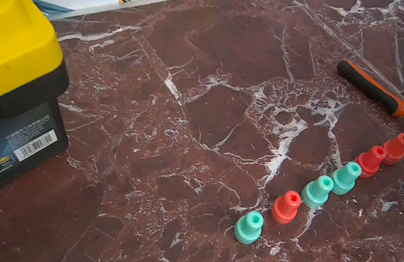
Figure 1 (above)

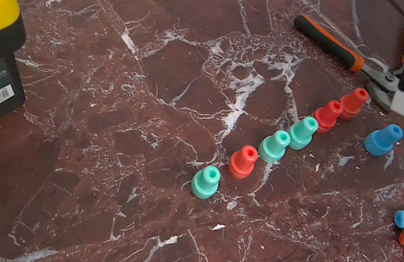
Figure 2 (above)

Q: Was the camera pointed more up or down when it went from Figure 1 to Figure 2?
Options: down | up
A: down
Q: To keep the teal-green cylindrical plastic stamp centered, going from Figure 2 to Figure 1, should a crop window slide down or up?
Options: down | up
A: down
